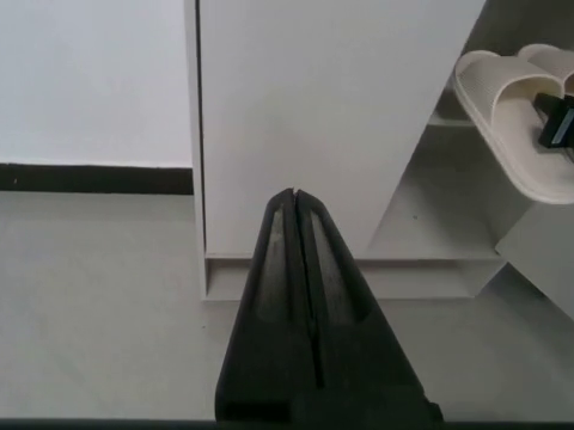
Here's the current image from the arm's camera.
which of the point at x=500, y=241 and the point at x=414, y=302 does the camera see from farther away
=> the point at x=414, y=302
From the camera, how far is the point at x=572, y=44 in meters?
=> 0.482 m
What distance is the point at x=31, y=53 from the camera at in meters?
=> 0.520 m
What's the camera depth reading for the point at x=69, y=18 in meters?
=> 0.495 m
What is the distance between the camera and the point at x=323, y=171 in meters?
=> 0.417 m
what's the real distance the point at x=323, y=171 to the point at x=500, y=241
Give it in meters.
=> 0.315 m
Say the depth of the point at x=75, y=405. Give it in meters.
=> 0.478 m
